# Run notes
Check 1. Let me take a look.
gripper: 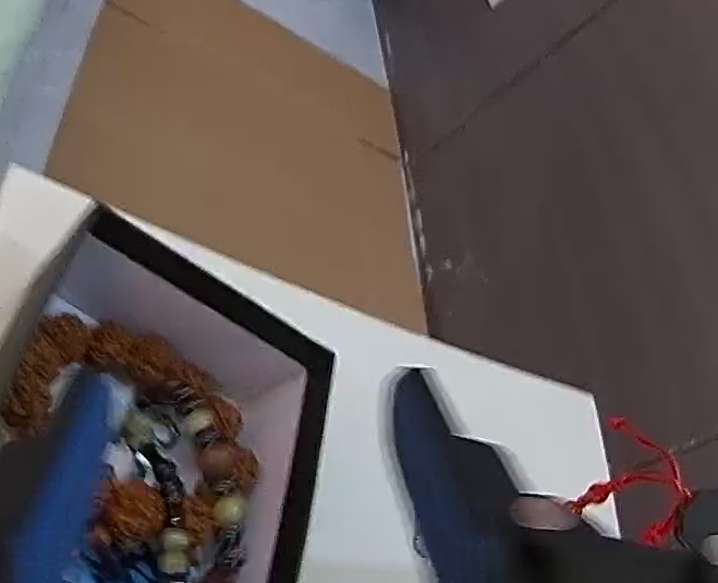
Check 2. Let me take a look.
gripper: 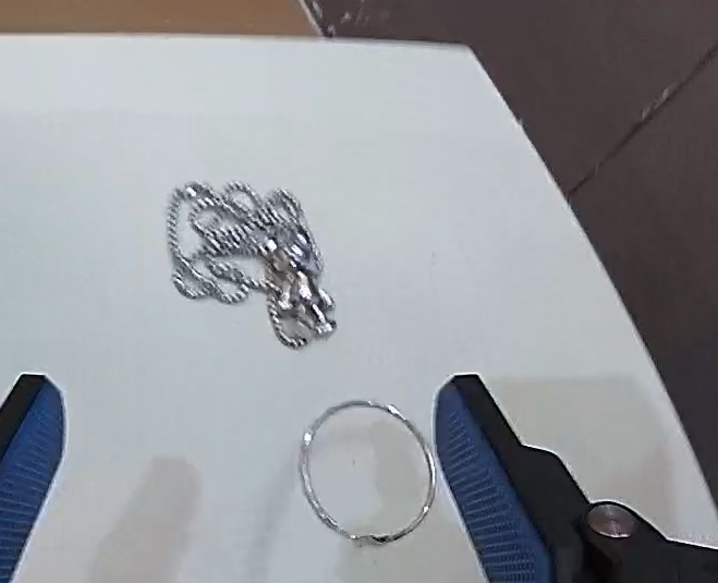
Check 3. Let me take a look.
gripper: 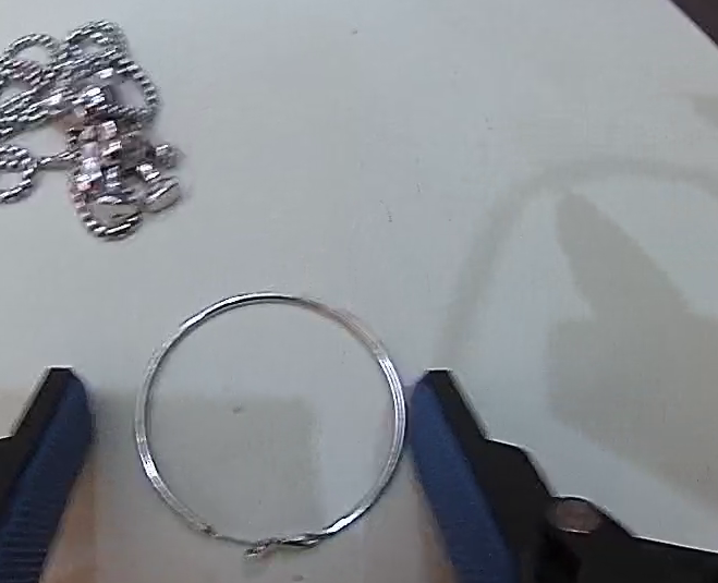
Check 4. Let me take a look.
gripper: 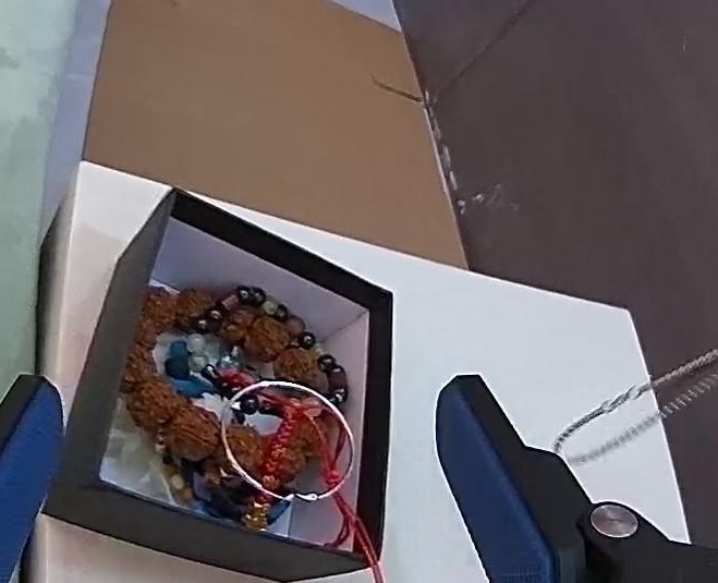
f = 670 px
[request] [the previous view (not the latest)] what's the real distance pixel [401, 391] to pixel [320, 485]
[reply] ~2.4 cm.
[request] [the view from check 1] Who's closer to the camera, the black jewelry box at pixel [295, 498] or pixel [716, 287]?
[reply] The black jewelry box at pixel [295, 498].
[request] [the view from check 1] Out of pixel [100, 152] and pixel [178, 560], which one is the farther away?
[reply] Pixel [100, 152].
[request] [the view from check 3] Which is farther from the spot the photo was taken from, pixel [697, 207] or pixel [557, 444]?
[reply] Pixel [697, 207].
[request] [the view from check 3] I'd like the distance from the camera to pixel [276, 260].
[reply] ~13.6 cm.
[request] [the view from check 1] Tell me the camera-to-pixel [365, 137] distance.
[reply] ~131.8 cm.
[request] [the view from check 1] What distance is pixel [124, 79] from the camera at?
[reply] ~93.4 cm.
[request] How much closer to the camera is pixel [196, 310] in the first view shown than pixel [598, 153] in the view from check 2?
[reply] 46.7 cm.
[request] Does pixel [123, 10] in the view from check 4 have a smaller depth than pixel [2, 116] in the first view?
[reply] No.
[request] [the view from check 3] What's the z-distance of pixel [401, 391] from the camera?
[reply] ~12.9 cm.
